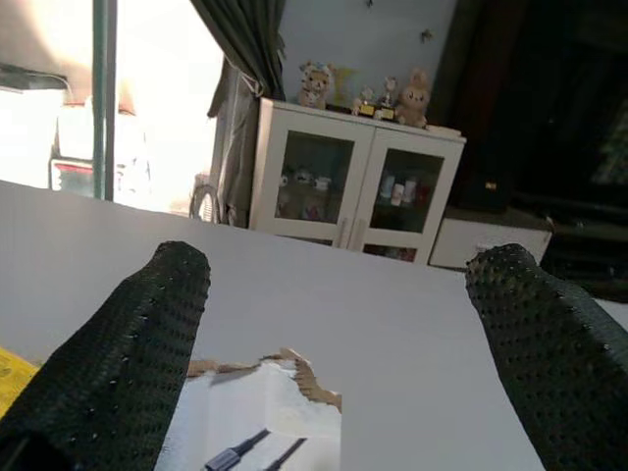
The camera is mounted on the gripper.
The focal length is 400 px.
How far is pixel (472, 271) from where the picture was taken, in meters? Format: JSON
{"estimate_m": 0.105}
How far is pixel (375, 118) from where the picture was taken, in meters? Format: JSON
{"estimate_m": 1.314}
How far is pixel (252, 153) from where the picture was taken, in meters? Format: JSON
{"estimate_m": 1.310}
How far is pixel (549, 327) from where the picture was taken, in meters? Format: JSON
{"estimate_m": 0.074}
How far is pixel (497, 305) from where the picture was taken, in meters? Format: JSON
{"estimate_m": 0.091}
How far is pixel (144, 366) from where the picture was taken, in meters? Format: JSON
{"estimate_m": 0.065}
